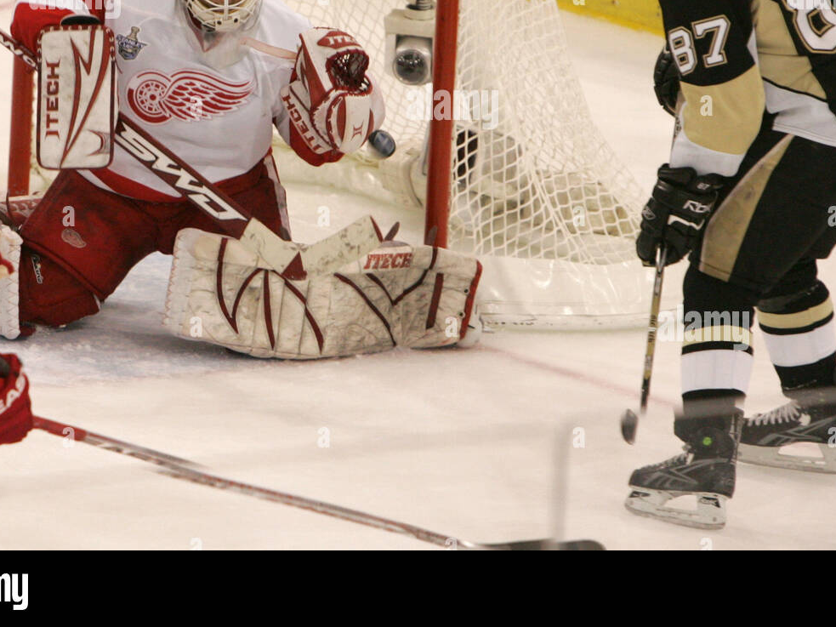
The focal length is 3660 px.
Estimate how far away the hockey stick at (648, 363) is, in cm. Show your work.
Edges: (664, 249), (624, 441)
True span ~ 35.5 cm
Span in the image = sqrt((664 - 624)**2 + (441 - 249)**2) = 196 px
Distance = focal length * true span / span in the image = 3660 * 35.5 / 196 = 662.9 cm
